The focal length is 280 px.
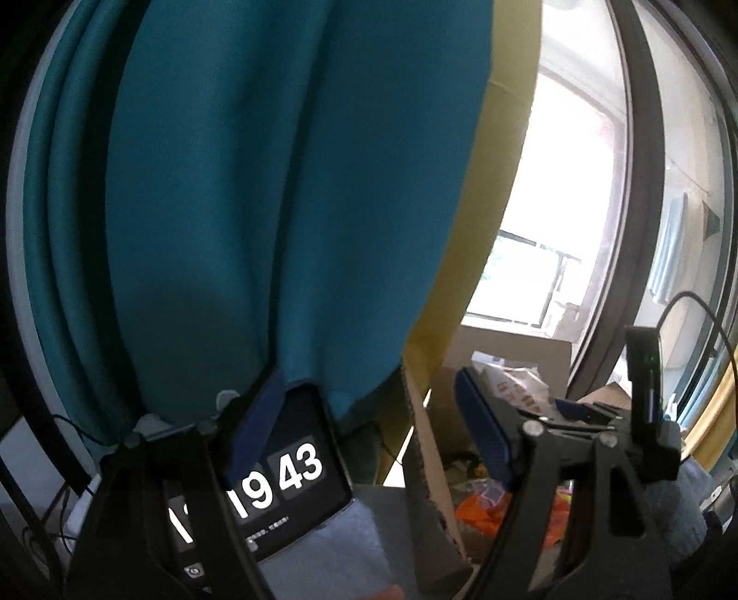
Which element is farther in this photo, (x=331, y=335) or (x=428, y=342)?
(x=428, y=342)

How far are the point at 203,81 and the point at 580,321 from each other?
2461 mm

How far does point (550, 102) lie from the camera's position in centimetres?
139.0

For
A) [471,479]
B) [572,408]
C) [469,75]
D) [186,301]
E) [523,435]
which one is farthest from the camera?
[471,479]

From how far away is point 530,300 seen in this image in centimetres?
193.9

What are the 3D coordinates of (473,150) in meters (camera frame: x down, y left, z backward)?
(-0.111, -0.081, -0.181)

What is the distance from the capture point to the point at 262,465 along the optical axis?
22.3 centimetres

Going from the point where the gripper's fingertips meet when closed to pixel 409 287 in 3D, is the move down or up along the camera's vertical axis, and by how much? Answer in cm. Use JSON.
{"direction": "up", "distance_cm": 4.3}

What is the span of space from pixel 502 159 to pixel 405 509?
0.416 meters

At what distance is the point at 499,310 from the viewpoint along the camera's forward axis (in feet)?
6.516

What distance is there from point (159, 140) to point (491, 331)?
1.440 ft

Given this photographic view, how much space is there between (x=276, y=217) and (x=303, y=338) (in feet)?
0.352

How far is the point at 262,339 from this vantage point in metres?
0.239

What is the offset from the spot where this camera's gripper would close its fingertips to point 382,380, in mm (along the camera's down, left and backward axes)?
(46, -16, -141)

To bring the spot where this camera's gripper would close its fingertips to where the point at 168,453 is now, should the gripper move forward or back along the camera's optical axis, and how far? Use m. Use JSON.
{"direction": "back", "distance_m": 0.069}

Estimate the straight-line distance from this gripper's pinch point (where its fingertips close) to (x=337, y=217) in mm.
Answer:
110

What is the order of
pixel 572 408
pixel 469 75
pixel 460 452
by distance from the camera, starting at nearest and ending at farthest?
pixel 469 75 → pixel 572 408 → pixel 460 452

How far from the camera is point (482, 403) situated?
9.1cm

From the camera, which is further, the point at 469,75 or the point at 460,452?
the point at 460,452

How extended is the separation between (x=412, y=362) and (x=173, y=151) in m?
0.300

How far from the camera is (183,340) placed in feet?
0.699

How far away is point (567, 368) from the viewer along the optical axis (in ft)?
1.254

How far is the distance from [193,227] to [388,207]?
0.464 feet

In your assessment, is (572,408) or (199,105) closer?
(199,105)

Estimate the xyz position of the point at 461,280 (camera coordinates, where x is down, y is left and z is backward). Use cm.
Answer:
(-1.7, -9.0, -25.7)

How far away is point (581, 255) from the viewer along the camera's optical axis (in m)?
1.752

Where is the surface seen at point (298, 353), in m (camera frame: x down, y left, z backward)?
(0.051, 0.063, -0.252)
